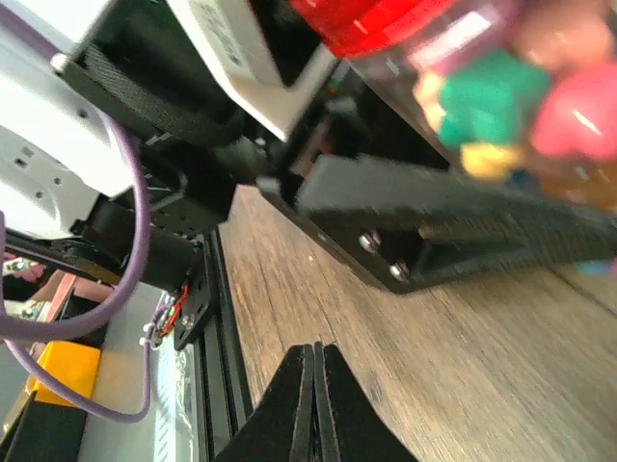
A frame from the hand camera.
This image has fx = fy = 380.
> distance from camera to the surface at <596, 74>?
About 0.068 m.
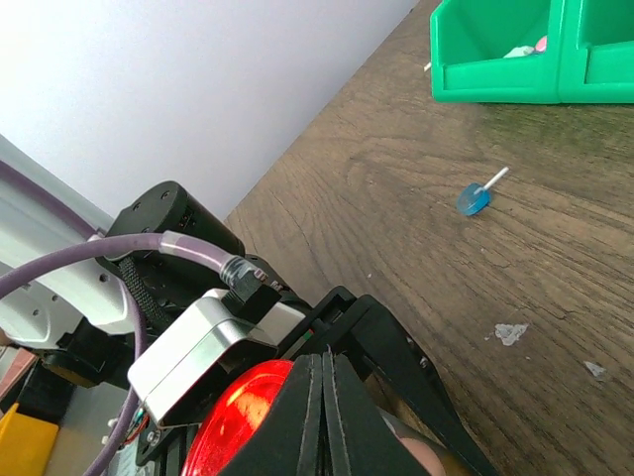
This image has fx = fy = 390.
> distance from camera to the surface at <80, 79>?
About 0.562 m.
